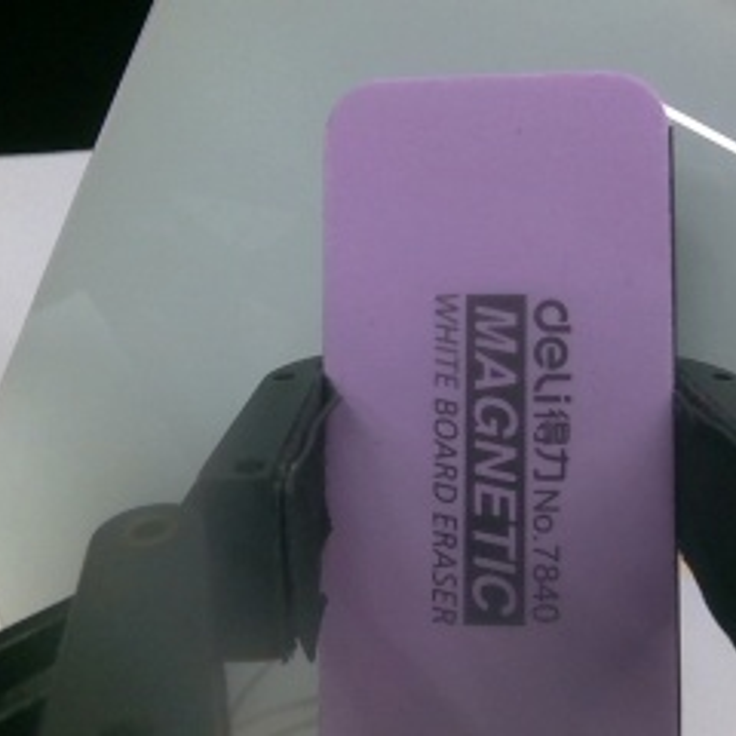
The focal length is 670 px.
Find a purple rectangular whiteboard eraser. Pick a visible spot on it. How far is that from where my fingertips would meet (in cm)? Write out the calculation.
Where the fingertips would meet: at (487, 406), depth ≈ 11.2 cm
Purple rectangular whiteboard eraser: at (501, 627), depth ≈ 8.2 cm
Ahead = object depth − fingertip depth = 8.2 − 11.2 = -3.0 cm
Right of the fingertips ≈ -0.1 cm
Down from the fingertips ≈ 2.6 cm
Total distance = √(ahead² + right² + down²) = √((-3.0)² + (-0.1)² + 2.6²) = 4.0 cm
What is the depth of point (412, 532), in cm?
8.5
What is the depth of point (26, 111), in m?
0.809
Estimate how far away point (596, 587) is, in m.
0.081
